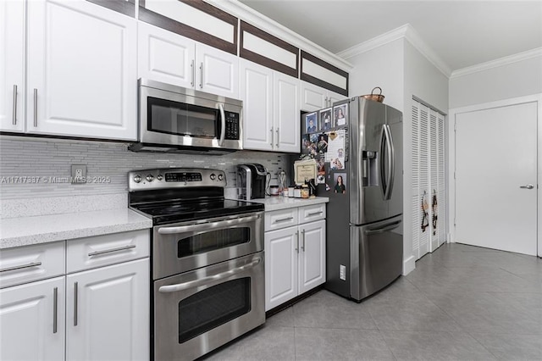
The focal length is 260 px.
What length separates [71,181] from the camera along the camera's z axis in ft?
5.58

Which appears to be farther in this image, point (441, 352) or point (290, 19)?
point (290, 19)

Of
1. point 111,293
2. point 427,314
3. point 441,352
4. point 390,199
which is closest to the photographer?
point 111,293

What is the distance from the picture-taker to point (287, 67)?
258 centimetres

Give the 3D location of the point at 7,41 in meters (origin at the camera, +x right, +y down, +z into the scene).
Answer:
(-1.25, -0.66, 1.24)

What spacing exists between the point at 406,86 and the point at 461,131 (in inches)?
78.0

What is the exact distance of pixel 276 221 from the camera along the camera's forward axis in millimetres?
2111

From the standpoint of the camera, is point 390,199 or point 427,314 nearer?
point 427,314

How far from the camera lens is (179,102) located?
5.84 feet

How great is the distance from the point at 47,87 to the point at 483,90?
5.19 m

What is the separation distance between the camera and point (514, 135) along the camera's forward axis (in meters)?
3.73

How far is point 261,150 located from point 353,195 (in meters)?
0.92

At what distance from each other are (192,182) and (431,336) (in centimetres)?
211

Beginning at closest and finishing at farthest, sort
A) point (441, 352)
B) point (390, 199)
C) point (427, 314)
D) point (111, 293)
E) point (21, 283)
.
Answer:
point (21, 283) → point (111, 293) → point (441, 352) → point (427, 314) → point (390, 199)

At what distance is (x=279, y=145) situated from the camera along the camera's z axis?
2.52 meters

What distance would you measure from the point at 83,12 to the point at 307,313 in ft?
8.34

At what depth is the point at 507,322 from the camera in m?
2.04

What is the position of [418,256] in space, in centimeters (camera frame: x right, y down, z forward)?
(196, 100, 348)

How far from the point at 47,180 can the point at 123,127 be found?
1.90ft

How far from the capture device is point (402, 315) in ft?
7.03

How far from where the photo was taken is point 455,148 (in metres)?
4.27

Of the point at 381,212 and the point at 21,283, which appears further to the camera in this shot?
the point at 381,212

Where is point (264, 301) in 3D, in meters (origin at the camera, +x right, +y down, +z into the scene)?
(-0.05, 0.90, 1.97)
